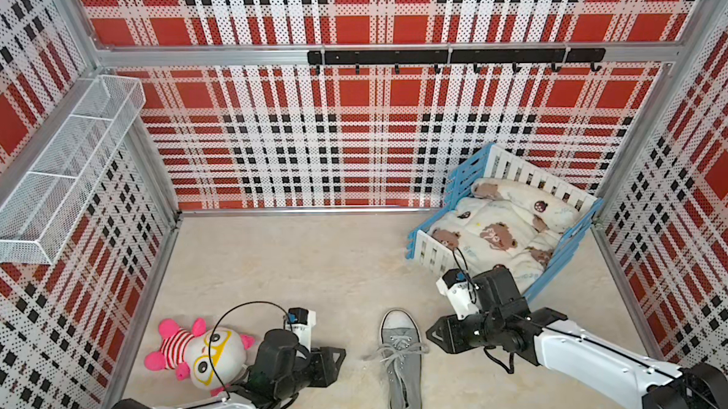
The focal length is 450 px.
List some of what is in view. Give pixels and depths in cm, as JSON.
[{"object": "black hook rail", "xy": [356, 56], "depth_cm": 89.3}, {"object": "white wire mesh basket", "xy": [32, 225], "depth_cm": 69.8}]
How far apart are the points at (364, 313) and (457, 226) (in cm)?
30.7
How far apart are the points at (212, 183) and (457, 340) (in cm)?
81.4
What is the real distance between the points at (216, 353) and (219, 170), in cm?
54.1
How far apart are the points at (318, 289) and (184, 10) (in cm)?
64.0
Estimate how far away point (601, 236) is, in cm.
123.8
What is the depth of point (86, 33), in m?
0.865
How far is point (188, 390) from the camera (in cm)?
90.3
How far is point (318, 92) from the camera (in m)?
1.013
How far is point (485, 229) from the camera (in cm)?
104.9
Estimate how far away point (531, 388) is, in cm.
91.7
